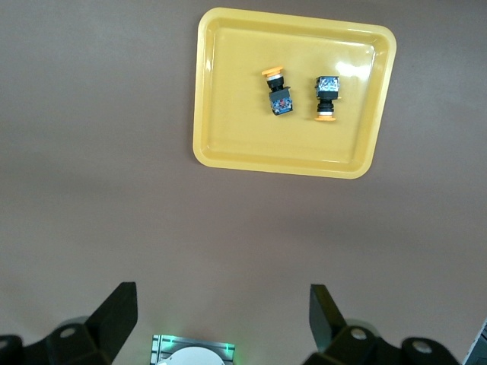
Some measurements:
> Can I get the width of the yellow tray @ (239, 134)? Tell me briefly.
Roughly 331 millimeters.
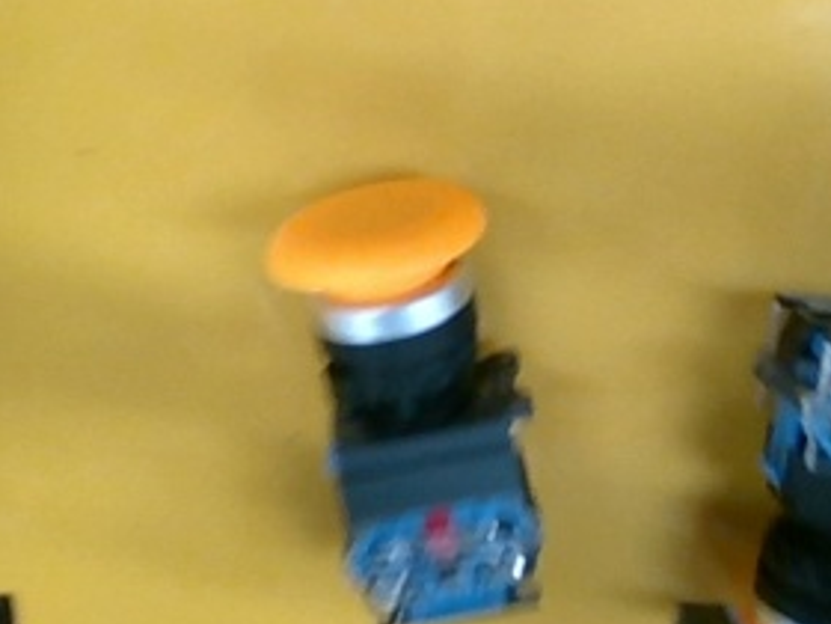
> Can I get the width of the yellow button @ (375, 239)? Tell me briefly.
Roughly 37 millimeters.
